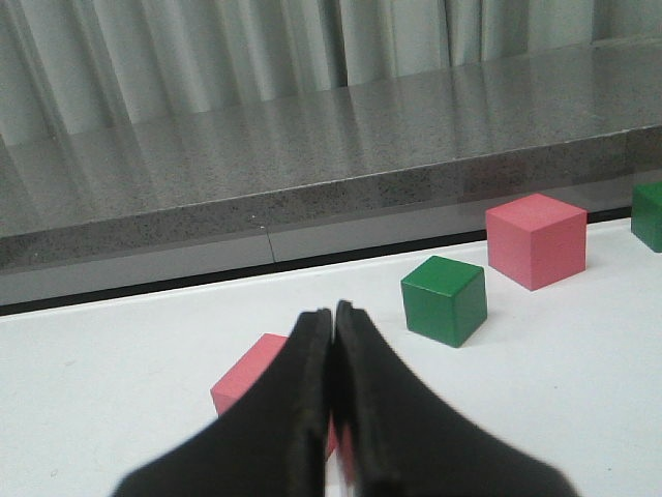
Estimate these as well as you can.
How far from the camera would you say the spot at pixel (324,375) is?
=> 94 millimetres.
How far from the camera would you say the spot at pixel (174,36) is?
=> 1101 millimetres.
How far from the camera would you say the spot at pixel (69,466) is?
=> 364 millimetres.
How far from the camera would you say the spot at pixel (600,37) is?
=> 1108 millimetres.
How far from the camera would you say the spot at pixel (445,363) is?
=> 389 millimetres.
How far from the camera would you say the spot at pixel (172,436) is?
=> 372 millimetres.
